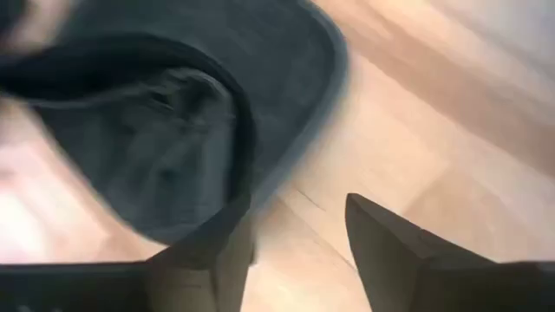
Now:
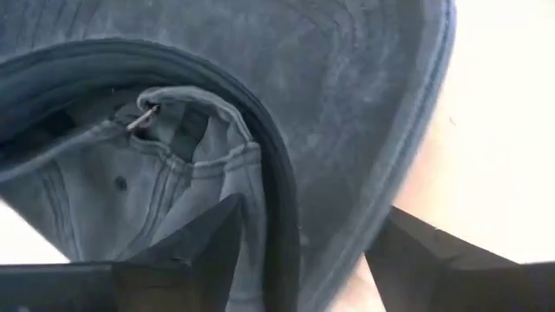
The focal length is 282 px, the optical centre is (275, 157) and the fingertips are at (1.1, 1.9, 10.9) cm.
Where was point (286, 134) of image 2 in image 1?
[254, 112]
